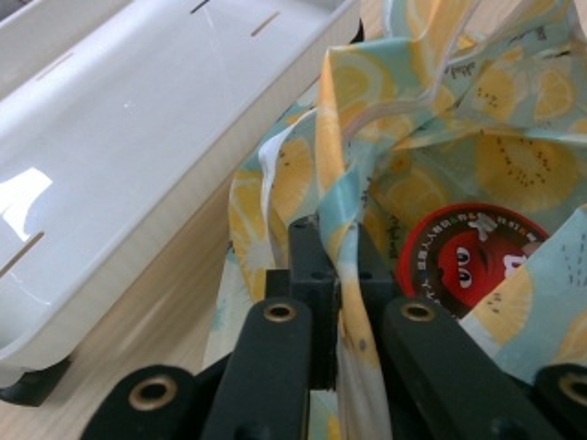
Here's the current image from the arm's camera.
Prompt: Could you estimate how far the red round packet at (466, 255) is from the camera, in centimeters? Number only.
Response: 16.0

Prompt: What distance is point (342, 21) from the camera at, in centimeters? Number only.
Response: 26.2

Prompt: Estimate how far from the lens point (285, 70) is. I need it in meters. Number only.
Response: 0.238

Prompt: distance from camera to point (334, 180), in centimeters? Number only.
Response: 9.3

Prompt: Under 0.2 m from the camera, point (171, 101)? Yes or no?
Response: No.

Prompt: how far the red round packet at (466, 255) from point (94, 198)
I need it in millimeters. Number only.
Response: 222

